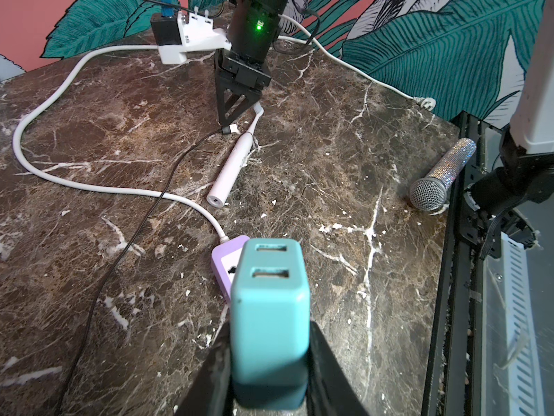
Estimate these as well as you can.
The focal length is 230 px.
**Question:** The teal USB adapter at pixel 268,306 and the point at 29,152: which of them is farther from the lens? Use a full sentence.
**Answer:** Of the two, the teal USB adapter at pixel 268,306 and the point at 29,152, the farther is the point at 29,152.

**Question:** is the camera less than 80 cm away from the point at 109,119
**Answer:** yep

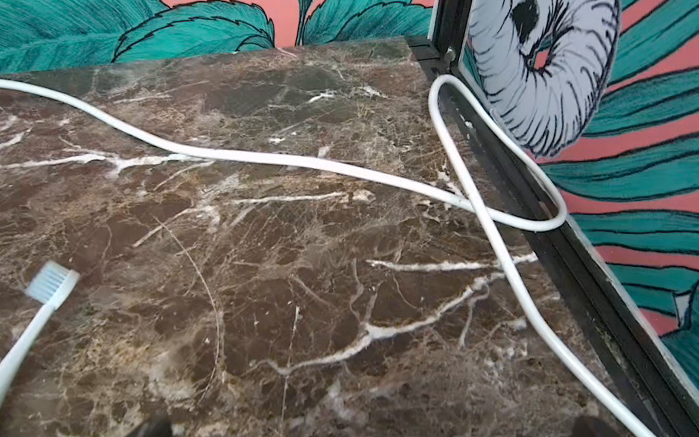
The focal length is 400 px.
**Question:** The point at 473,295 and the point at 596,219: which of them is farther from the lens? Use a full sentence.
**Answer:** Of the two, the point at 473,295 and the point at 596,219, the farther is the point at 596,219.

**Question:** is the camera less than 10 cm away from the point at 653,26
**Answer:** nope

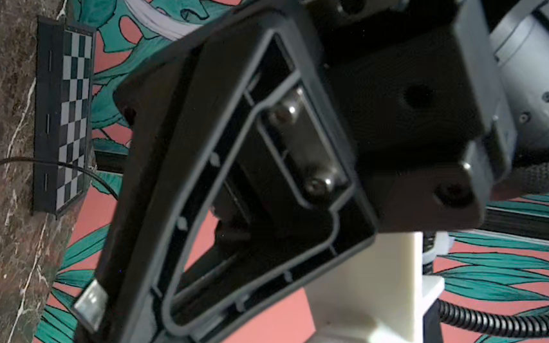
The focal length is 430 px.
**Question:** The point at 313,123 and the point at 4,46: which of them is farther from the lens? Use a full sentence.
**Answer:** Of the two, the point at 313,123 and the point at 4,46, the farther is the point at 4,46.

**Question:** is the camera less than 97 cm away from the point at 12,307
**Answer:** yep

